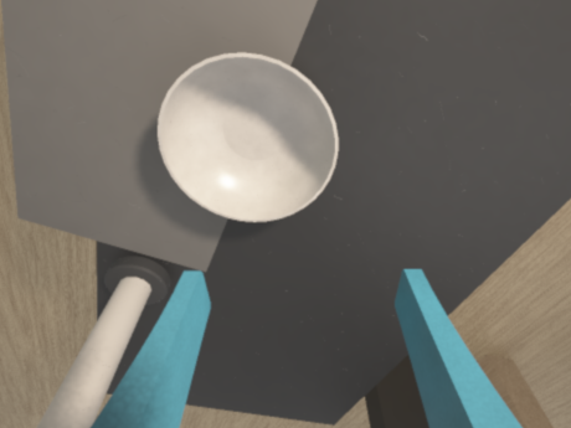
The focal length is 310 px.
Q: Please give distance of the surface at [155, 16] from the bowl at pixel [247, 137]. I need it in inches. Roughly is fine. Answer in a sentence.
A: The real-world distance between the surface at [155, 16] and the bowl at pixel [247, 137] is approximately 5 in.
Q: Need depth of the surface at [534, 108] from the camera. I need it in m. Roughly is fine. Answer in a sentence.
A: Looking through the camera, the surface at [534, 108] is about 0.33 m away.
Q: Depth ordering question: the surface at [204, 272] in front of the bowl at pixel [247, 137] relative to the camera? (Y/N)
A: N
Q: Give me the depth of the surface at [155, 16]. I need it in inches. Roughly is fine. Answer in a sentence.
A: The camera is separated from the surface at [155, 16] by 11 in.
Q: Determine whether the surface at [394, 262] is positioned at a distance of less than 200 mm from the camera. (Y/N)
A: N
